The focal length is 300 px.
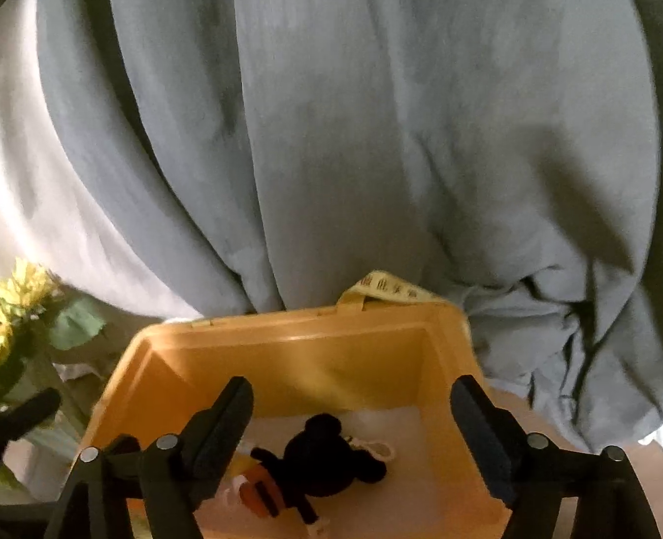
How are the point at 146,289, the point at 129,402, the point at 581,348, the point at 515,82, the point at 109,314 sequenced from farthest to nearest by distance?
the point at 146,289 → the point at 109,314 → the point at 581,348 → the point at 129,402 → the point at 515,82

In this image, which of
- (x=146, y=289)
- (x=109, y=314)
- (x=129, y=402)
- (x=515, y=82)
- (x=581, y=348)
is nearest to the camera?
(x=515, y=82)

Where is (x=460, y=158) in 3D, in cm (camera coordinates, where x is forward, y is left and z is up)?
(21.5, -10.1, 9.0)

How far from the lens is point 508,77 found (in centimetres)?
13.3

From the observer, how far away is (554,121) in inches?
5.08

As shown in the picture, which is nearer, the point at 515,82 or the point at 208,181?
the point at 515,82

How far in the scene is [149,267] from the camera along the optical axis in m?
0.272

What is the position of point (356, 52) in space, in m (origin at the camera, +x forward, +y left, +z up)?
(0.150, -0.013, 0.132)

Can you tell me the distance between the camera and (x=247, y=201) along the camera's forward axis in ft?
0.793

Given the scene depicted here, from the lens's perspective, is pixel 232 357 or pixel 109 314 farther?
pixel 109 314

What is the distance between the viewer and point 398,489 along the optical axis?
213 millimetres

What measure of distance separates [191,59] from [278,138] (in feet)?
0.347

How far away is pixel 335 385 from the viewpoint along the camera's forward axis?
26.8 cm

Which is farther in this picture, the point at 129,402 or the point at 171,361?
the point at 171,361

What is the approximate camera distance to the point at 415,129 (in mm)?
242

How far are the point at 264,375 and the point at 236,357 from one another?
3.1 centimetres

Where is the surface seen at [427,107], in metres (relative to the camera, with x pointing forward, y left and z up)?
(0.213, -0.075, 0.134)

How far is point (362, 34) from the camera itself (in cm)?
14.4

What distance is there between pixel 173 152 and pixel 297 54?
0.405ft

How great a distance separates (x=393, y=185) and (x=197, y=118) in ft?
0.519

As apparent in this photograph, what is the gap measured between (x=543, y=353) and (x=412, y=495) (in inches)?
7.69

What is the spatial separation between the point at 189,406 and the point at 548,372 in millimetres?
402

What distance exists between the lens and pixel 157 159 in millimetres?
209
